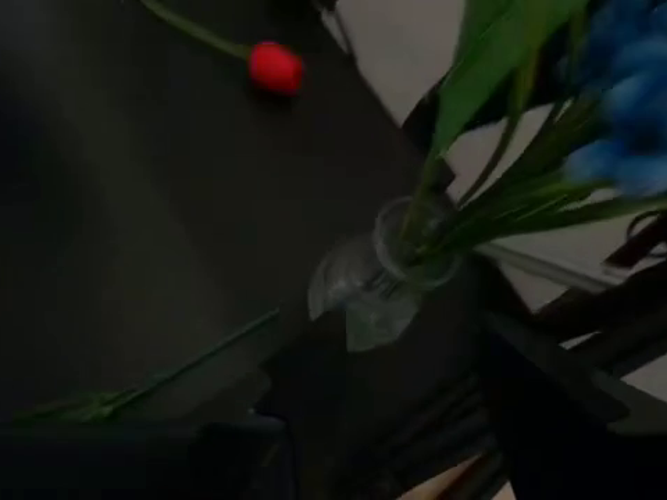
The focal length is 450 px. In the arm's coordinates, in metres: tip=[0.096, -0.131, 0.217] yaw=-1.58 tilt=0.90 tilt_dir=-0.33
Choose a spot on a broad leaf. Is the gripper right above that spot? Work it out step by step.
Broad leaf: pixel (509, 28)
Where the gripper would land: (266, 432)
Offset right in the picture ≈ 0.031 m
Offset up in the picture ≈ 0.101 m
Picture right, in the arm's axes = (cos(yaw), sin(yaw)) = (cos(-1.58), sin(-1.58)) = (-0.009, -1.000)
Picture up, in the arm's axes = (-sin(yaw), cos(yaw)) = (1.000, -0.009)
Move = offset right * picture right + offset up * picture up = 0.031 * (-0.009, -1.000) + 0.101 * (1.000, -0.009) = (0.101, -0.032) m
New position = tip + move = (0.096, -0.131) + (0.101, -0.032) = (0.197, -0.163) m
Length of the move = sqrt(0.101^2 + (-0.032)^2) = 0.106 m
Lined up (within 0.02 m)? 0.106 >= 0.02, so no
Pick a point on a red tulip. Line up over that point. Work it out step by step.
Red tulip: pixel (274, 63)
Where the gripper would land: (266, 432)
Offset right in the picture ≈ -0.030 m
Offset up in the picture ≈ 0.288 m
Picture right, in the arm's axes = (cos(yaw), sin(yaw)) = (cos(-1.58), sin(-1.58)) = (-0.009, -1.000)
Picture up, in the arm's axes = (-sin(yaw), cos(yaw)) = (1.000, -0.009)
Move = offset right * picture right + offset up * picture up = -0.030 * (-0.009, -1.000) + 0.288 * (1.000, -0.009) = (0.288, 0.027) m
New position = tip + move = (0.096, -0.131) + (0.288, 0.027) = (0.384, -0.104) m
Length of the move = sqrt(0.288^2 + 0.027^2) = 0.289 m
Lined up already (within 0.02 m)? 0.289 >= 0.02, so no
